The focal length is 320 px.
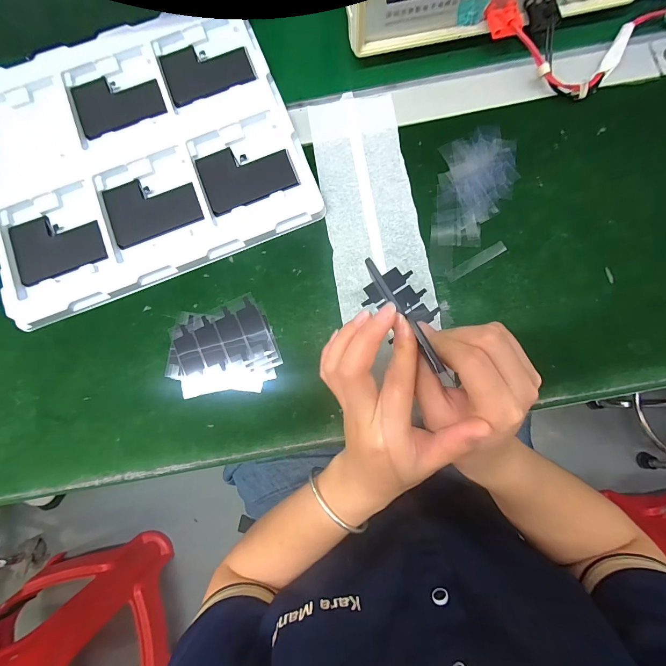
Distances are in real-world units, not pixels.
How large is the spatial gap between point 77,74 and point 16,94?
6.7 centimetres

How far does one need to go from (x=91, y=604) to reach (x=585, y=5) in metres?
1.350

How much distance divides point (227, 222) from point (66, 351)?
20.3cm

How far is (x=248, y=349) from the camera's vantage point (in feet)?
1.004

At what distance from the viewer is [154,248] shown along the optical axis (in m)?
0.318

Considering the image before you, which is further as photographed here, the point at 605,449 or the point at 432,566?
the point at 605,449

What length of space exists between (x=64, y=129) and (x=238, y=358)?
12.03 inches

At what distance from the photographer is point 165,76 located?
342mm

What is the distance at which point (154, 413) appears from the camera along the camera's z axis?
11.93 inches

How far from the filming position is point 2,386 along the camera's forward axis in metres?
0.312

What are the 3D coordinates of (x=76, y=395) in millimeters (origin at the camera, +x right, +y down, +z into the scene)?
(-244, 59, 308)

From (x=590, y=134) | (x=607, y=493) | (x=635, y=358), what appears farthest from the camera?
(x=607, y=493)

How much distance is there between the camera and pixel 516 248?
30.8 cm

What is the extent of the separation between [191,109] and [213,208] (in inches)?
4.40

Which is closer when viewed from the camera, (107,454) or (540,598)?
(540,598)

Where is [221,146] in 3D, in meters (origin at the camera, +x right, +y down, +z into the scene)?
(-0.114, -0.191, 0.331)

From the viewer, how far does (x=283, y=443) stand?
29.1 centimetres

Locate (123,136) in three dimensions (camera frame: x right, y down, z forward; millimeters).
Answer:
(-215, -202, 333)

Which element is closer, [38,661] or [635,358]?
[635,358]

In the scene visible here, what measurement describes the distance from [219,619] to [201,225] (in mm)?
337

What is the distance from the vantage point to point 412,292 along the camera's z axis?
30.9 cm

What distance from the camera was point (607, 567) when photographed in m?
0.257

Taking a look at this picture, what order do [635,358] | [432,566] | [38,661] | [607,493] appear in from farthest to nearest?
1. [607,493]
2. [38,661]
3. [635,358]
4. [432,566]
